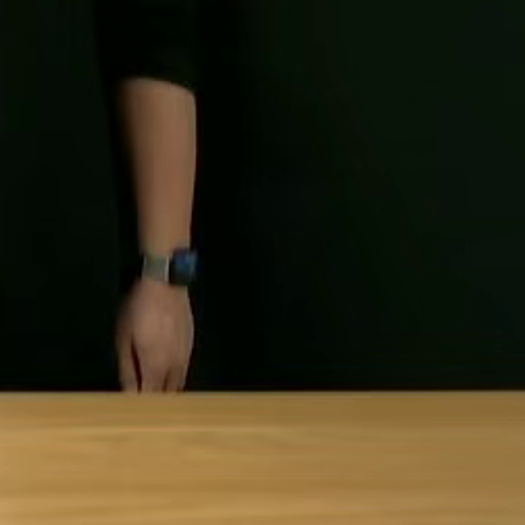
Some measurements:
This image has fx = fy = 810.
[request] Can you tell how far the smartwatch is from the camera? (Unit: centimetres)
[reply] 73.8 centimetres
